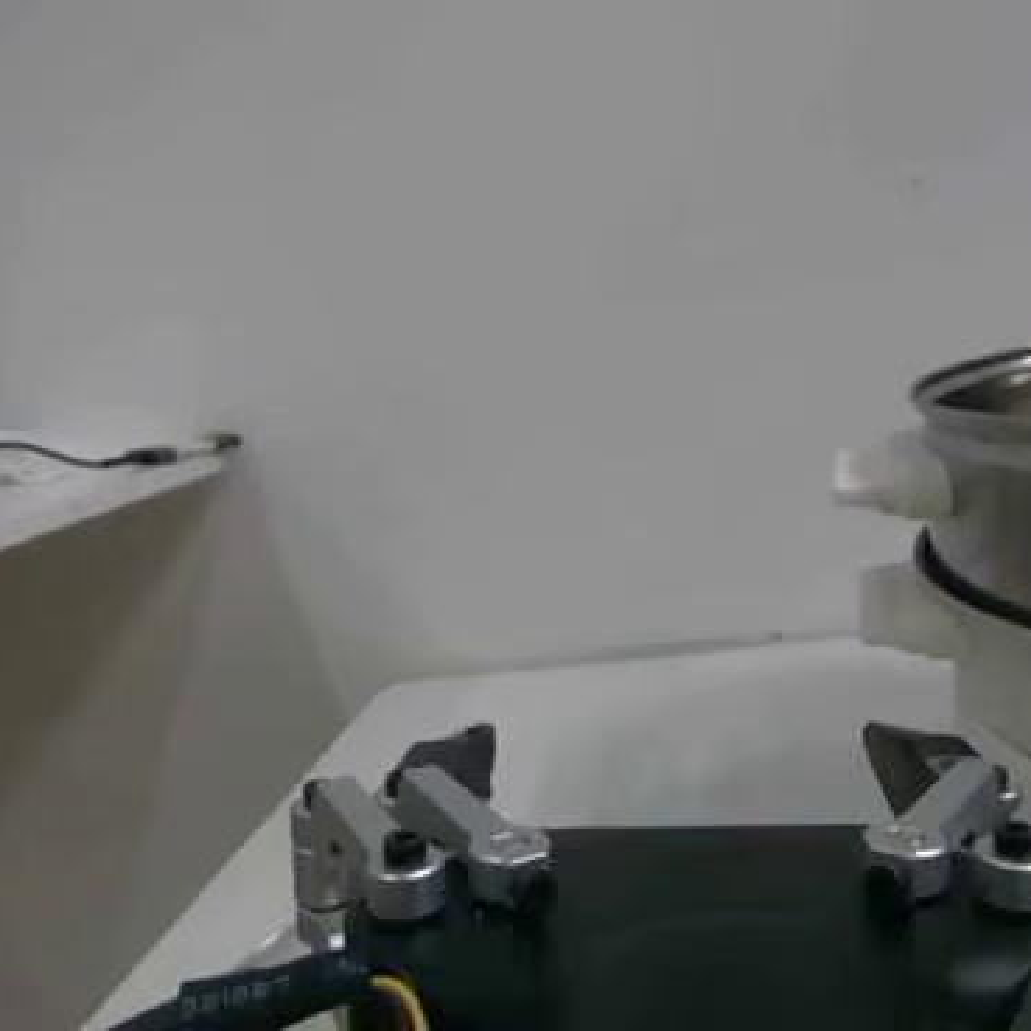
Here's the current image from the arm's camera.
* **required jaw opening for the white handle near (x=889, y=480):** 0.046 meters.
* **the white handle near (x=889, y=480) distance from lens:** 0.357 meters.
